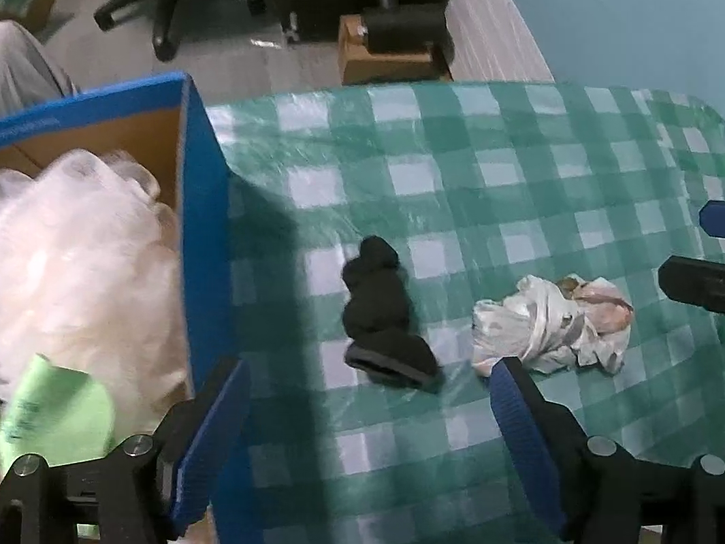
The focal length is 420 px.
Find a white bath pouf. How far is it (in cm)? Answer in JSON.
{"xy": [58, 270], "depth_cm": 13.5}
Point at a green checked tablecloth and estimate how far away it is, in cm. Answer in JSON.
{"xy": [507, 175], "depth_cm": 29.9}
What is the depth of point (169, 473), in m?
0.07
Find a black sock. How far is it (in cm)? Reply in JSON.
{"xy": [381, 318], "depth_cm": 22.5}
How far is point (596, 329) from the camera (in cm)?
24.5
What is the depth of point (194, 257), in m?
0.17
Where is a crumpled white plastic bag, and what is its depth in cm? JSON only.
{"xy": [555, 325], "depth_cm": 23.2}
